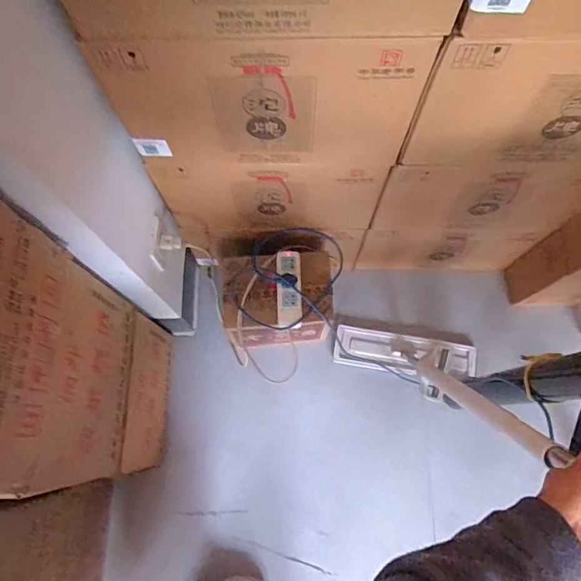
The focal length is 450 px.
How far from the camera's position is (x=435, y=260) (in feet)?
4.068

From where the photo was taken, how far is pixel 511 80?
1.966ft

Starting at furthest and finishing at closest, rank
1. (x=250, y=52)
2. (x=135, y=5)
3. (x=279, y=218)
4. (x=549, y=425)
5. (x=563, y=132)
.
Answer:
(x=279, y=218)
(x=549, y=425)
(x=563, y=132)
(x=250, y=52)
(x=135, y=5)

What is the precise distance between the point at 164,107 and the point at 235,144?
122 mm

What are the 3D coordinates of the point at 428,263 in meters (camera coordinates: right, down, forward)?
(0.384, -0.074, 1.253)

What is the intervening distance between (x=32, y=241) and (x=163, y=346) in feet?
2.069

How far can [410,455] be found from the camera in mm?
1192

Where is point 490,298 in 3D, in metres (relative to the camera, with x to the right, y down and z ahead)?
(0.589, 0.025, 1.327)

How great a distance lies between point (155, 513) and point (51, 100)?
1.029 meters

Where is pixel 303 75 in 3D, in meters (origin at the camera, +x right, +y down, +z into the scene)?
(0.017, -0.279, 0.587)

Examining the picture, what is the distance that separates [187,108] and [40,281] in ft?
1.030

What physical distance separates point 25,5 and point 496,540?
2.227 feet

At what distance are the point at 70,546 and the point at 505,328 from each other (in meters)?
1.196

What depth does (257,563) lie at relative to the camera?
3.746 feet

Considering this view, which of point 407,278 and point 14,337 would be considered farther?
point 407,278

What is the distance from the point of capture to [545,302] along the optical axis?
1.185m

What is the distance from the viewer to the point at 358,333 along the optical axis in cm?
125.7

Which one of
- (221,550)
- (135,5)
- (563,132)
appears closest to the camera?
(135,5)

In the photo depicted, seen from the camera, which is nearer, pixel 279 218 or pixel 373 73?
pixel 373 73

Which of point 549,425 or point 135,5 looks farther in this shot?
point 549,425

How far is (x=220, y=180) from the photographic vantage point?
0.847 m

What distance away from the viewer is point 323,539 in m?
1.169

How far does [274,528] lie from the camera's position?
3.823 feet
